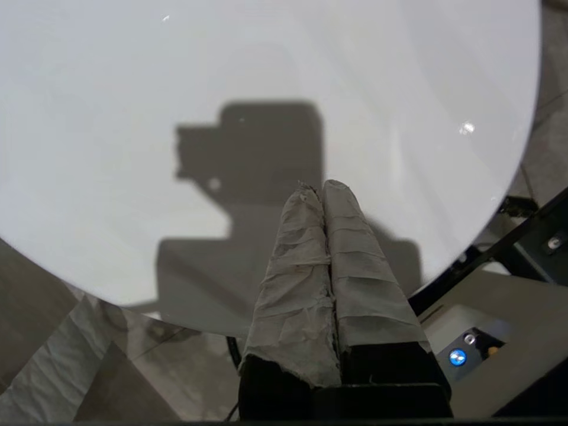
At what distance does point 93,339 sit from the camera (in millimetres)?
657

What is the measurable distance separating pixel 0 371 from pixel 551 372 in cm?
68.9

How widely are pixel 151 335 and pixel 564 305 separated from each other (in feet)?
2.716

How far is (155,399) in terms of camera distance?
2.927ft

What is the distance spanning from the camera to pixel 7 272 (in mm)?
687

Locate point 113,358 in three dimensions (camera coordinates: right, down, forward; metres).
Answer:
(-0.371, 0.317, 0.828)

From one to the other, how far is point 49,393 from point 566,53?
3.817ft

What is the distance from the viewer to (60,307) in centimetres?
76.3

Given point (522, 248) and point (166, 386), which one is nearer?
point (522, 248)

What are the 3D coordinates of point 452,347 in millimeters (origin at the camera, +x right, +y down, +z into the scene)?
(197, 157, 448)

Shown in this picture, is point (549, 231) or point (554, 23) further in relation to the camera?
point (554, 23)

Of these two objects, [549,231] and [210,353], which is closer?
[549,231]

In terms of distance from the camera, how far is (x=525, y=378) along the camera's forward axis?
21.1cm

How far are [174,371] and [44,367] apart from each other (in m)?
0.428

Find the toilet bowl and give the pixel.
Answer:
[82,118]

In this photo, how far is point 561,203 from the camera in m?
0.441

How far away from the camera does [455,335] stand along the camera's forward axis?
0.438 metres

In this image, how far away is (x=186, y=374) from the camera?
914mm
